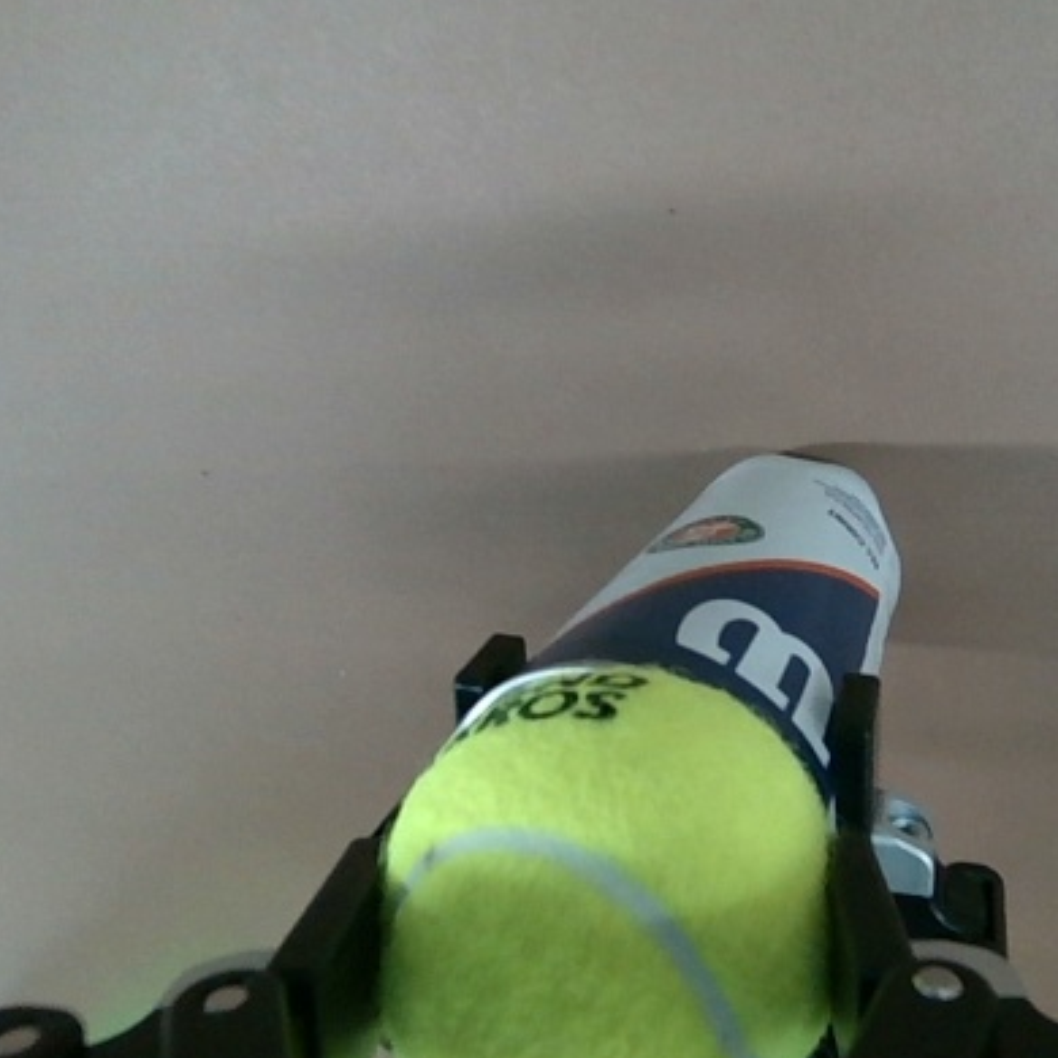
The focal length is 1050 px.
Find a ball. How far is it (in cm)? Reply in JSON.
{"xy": [609, 850], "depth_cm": 12.3}
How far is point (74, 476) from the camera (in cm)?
47.4
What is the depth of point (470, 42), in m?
0.351
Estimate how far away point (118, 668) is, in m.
0.511
